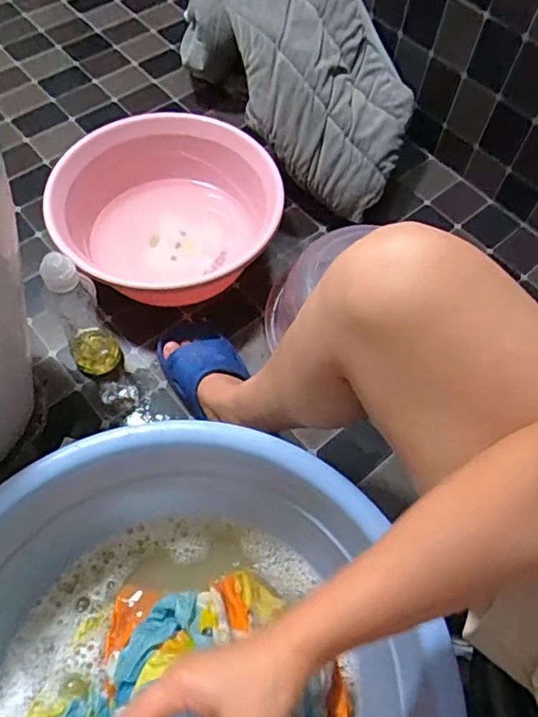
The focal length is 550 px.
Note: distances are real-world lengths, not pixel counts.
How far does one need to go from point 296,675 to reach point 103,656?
35.9 cm

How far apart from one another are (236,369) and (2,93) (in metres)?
0.859

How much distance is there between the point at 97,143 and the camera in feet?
3.187

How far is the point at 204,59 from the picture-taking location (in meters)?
1.067

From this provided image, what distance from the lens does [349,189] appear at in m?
0.946

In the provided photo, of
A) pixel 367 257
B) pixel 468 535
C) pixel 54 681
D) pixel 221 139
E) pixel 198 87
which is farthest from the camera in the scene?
pixel 198 87

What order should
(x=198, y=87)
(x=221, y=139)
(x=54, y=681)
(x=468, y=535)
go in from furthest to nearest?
1. (x=198, y=87)
2. (x=221, y=139)
3. (x=54, y=681)
4. (x=468, y=535)

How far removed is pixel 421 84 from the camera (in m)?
1.032

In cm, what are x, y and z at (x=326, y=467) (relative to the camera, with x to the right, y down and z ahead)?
(5.9, 11.1, 56.1)

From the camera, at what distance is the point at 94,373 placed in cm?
82.4

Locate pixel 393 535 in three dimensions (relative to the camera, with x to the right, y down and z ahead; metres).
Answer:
(0.081, 0.116, 0.360)

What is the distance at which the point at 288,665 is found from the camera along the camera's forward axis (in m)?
0.342

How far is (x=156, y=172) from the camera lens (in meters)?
1.023

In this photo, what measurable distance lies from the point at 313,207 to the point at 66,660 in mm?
785

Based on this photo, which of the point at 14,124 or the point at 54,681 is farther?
the point at 14,124

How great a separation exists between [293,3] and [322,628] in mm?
966

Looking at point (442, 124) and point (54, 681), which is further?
point (442, 124)

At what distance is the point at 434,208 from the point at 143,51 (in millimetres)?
748

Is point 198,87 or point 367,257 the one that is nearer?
point 367,257

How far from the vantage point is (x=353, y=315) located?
39.4cm

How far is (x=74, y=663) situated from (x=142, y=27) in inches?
51.23

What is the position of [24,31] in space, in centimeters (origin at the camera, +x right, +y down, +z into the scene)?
(-54.1, -72.4, 121.9)

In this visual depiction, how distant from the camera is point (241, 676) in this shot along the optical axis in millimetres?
347
